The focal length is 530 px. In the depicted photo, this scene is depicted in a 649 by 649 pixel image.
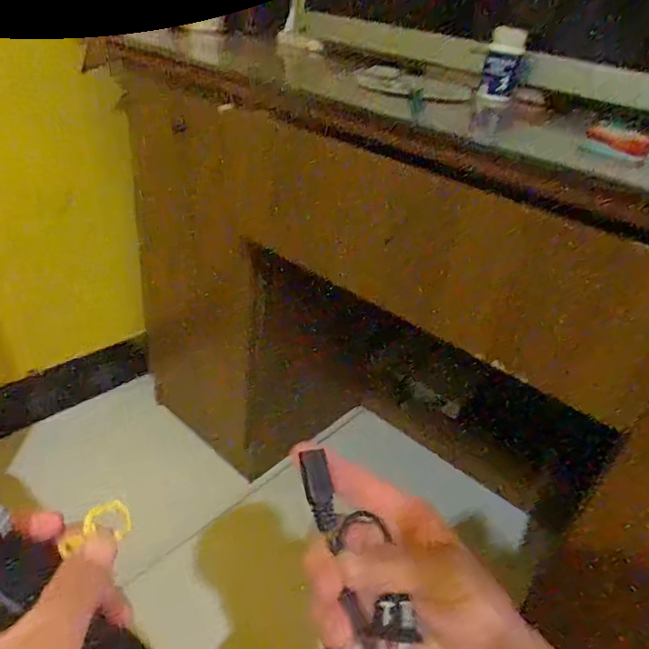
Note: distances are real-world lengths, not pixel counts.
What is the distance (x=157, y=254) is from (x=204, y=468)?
20.13 inches

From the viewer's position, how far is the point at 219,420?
1187 mm

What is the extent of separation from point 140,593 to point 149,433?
0.343 meters

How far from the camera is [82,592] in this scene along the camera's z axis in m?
0.226

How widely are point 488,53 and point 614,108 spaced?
7.03 inches

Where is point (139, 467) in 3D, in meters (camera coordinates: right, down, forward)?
(-0.437, 0.339, 1.243)

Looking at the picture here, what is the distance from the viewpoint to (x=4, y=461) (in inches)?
44.89

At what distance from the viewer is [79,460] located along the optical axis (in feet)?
3.963

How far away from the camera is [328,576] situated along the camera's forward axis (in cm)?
25.1

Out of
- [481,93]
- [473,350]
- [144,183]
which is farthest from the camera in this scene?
[144,183]

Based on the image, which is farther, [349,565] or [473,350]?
[473,350]

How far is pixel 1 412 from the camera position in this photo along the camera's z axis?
1138 mm

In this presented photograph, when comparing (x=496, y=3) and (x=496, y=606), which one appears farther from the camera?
(x=496, y=3)

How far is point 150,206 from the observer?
1.099 metres

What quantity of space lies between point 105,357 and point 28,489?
0.328 m

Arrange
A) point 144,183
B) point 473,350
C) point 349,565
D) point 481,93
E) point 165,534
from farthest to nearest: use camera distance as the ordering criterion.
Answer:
1. point 165,534
2. point 144,183
3. point 481,93
4. point 473,350
5. point 349,565

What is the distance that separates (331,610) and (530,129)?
730mm

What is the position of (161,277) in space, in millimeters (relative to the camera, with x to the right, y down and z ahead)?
(-352, -101, 1134)

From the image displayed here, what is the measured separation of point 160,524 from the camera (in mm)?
1232

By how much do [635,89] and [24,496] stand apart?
1.325 m

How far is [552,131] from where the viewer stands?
744 millimetres

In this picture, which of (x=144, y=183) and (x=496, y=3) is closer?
(x=496, y=3)

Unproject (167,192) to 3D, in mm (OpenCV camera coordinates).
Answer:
(-320, -270, 1073)
